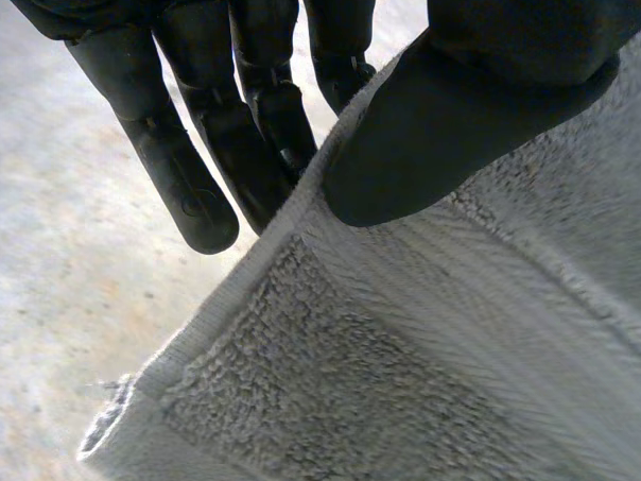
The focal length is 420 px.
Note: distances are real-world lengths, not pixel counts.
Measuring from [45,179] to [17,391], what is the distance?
325 mm

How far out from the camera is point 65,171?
2.216 ft

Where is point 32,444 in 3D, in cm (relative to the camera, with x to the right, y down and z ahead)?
(-34.4, 24.4, 49.3)

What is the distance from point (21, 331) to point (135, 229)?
0.20 meters

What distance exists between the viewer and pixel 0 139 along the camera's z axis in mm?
687

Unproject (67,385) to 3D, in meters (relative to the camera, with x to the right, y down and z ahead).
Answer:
(-0.324, 0.186, 0.528)

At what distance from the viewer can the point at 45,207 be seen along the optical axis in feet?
2.10

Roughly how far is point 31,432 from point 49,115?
51.9 centimetres

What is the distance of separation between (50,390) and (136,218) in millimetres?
266

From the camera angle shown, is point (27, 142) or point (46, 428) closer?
point (46, 428)

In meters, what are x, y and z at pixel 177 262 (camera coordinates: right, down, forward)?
(-0.214, 0.034, 0.626)

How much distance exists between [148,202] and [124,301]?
0.17 metres

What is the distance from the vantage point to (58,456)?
48.9 centimetres

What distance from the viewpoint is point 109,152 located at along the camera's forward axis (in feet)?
2.32

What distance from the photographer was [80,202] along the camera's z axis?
2.143ft

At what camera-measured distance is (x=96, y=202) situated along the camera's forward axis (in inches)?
25.89

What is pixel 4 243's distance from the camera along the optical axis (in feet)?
1.99

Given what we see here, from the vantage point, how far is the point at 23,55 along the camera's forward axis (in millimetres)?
783

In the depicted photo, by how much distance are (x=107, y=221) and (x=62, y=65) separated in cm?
36.9

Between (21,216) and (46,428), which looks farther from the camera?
(21,216)
